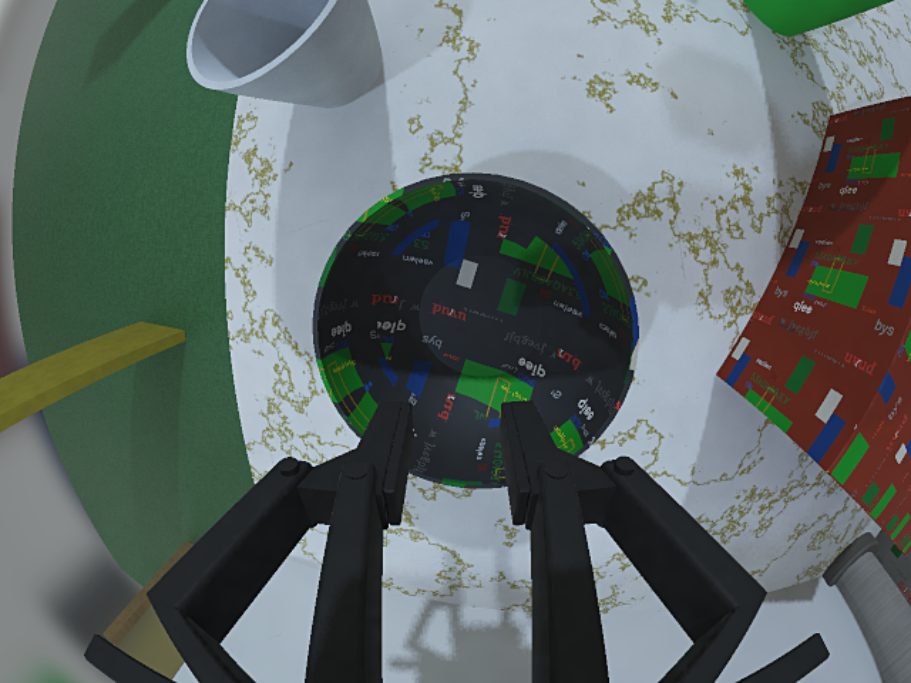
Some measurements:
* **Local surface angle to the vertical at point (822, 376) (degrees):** 0
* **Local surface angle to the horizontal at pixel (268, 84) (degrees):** 84
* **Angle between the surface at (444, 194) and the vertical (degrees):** 12
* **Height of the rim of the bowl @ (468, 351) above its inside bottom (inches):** 1.9
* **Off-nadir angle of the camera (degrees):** 19
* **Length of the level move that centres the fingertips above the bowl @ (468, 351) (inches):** 0.4
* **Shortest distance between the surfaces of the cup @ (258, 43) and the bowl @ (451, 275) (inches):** 2.3
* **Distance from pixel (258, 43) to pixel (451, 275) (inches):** 5.9
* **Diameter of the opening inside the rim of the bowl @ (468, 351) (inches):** 4.3
